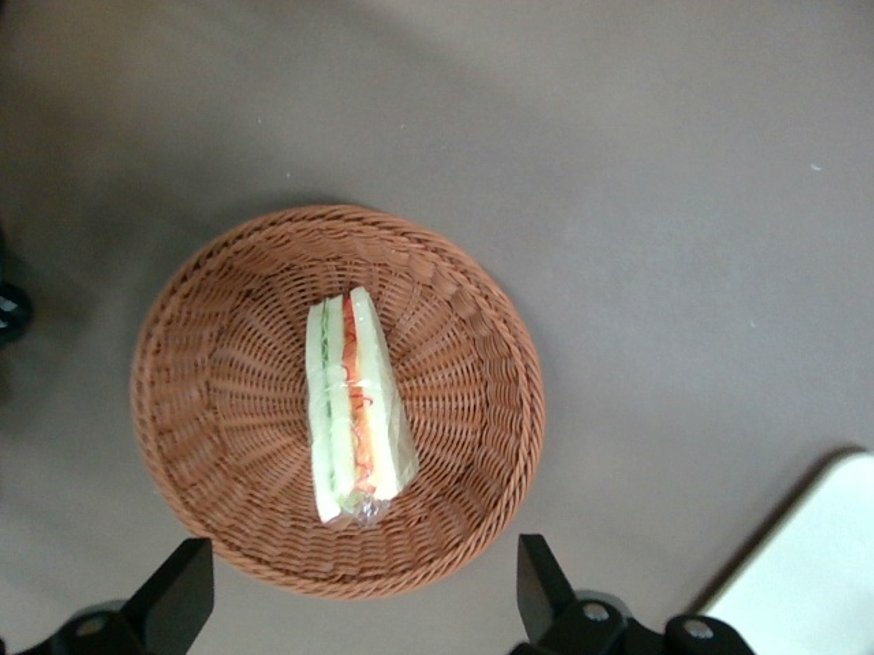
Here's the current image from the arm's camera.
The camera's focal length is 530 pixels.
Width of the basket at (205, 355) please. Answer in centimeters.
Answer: 28.8 centimetres
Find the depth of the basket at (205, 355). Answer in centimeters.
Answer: 39.9 centimetres
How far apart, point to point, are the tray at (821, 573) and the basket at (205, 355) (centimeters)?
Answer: 53.6 centimetres
